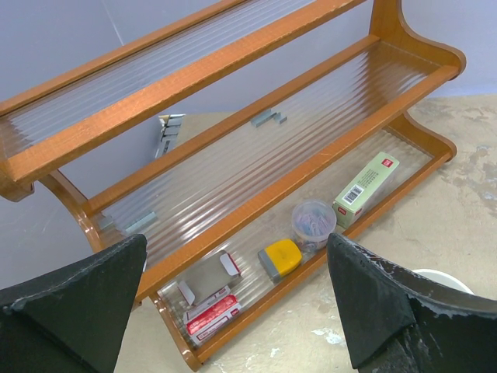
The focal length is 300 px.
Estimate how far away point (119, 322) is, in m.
0.12
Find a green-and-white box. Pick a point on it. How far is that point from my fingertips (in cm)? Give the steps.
Where the fingertips would meet: pixel (235, 240), depth ≈ 14.8 cm
Green-and-white box: pixel (354, 198), depth ≈ 41.2 cm
Forward = object depth - fingertip depth = 41.2 - 14.8 = 26.4 cm
Right of the fingertips ≈ 14.8 cm
Down from the fingertips ≈ -1.2 cm
Straight-line distance = √(forward² + right² + down²) = √(26.4² + 14.8² + (-1.2)²) = 30.3 cm
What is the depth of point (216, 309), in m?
0.37
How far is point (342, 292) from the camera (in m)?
0.12
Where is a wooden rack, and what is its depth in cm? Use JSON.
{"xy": [394, 66], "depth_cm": 42.1}
